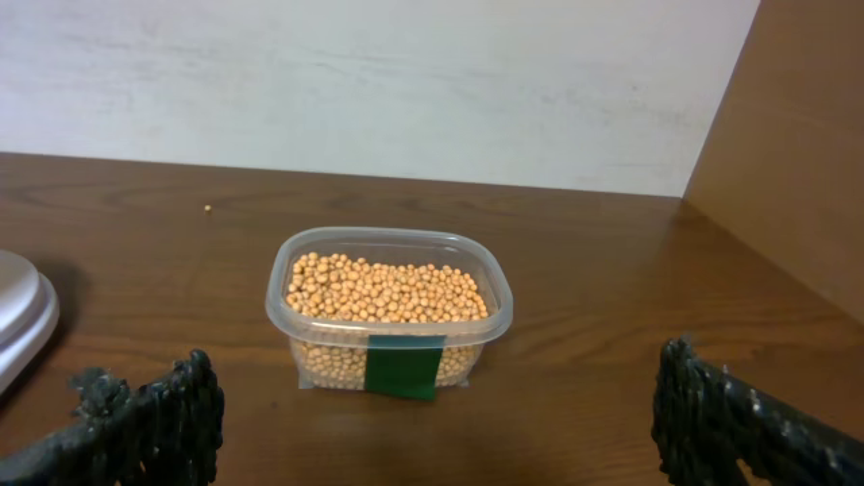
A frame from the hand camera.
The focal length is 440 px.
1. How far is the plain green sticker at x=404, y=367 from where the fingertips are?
18.7 centimeters
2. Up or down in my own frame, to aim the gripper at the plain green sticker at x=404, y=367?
down
